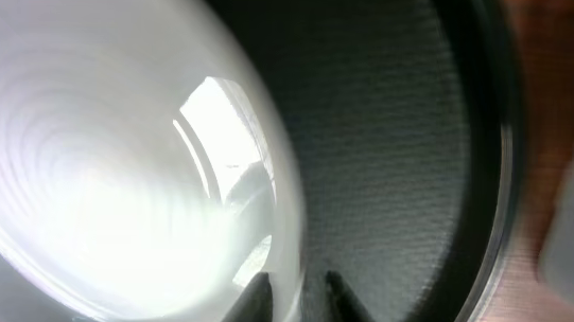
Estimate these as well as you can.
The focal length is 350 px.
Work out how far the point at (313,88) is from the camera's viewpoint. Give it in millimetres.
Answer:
156 mm.
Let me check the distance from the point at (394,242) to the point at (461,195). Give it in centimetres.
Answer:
4.1 cm.
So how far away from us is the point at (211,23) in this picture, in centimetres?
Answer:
15.0 cm.
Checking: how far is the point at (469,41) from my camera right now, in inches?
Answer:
5.9 in.
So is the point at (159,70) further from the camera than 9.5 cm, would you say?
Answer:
Yes.
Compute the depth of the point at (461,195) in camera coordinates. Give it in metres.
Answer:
0.169 m.
